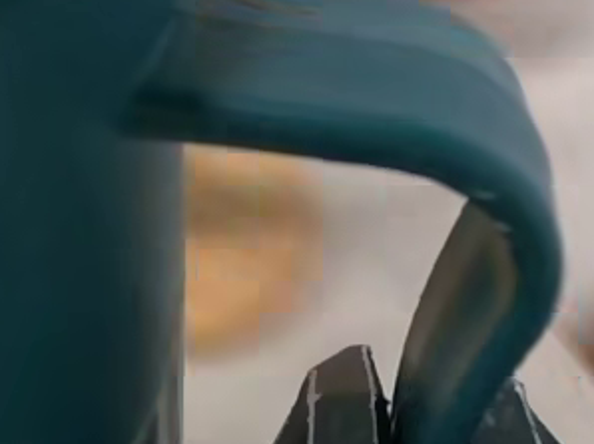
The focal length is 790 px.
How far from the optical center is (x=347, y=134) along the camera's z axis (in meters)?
0.06

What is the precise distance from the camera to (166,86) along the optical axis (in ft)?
0.16

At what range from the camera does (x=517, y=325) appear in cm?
6.1

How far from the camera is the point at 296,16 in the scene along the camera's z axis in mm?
64

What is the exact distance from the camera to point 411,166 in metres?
0.06

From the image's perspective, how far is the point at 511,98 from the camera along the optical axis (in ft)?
0.21

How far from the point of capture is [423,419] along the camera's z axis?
67 millimetres

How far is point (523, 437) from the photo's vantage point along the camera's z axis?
0.07m

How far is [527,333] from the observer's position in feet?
0.20
